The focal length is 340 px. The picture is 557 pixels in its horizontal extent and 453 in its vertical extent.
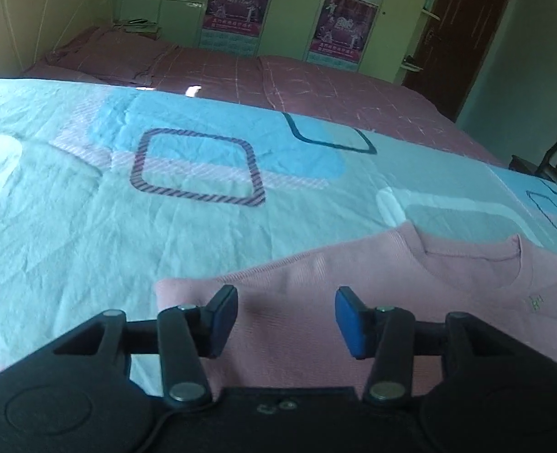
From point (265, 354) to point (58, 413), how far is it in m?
0.125

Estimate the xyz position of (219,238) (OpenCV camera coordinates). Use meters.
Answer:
(-0.039, 0.008, 0.222)

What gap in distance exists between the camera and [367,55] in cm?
222.2

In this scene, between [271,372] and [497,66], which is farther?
[497,66]

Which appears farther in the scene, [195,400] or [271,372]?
[271,372]

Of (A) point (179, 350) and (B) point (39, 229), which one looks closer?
(A) point (179, 350)

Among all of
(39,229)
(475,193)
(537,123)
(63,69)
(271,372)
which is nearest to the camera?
(271,372)

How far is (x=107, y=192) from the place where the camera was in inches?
8.67

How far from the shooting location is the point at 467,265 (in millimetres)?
266

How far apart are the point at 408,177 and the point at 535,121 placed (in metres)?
2.968

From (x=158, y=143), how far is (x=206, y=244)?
0.421ft

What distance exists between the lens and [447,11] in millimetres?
2387

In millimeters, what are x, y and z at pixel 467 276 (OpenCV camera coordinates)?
(159, 44, 253)

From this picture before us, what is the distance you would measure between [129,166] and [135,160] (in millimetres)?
11

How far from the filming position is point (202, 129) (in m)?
0.330

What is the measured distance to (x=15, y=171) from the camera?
7.98 inches

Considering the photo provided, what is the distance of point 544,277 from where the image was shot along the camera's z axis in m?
0.288

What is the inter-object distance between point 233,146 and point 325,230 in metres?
0.126

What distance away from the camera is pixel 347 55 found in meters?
2.204

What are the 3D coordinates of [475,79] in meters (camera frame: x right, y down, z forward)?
(2.071, -1.538, 2.899)

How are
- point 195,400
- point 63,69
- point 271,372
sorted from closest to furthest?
point 195,400
point 271,372
point 63,69

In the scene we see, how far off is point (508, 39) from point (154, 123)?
3.686 meters

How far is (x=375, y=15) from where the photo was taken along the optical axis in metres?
2.010
